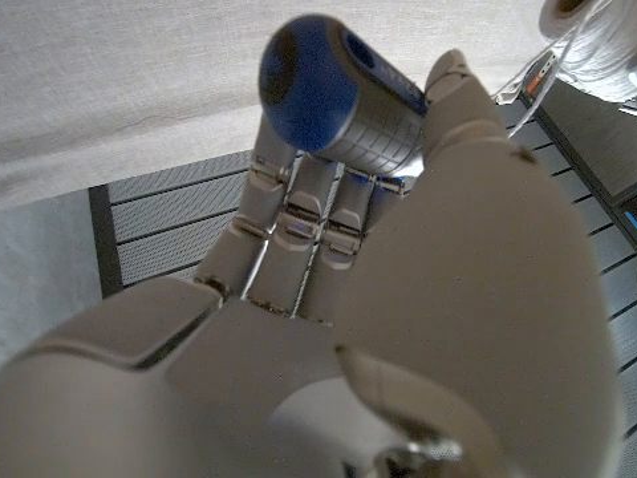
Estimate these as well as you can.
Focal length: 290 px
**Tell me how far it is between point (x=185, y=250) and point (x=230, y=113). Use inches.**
38.0 inches

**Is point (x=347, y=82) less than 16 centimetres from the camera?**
yes

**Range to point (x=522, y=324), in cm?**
4.5 centimetres

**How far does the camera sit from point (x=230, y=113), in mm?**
657 millimetres

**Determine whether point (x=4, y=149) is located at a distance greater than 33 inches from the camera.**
no

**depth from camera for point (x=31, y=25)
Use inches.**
17.7 inches

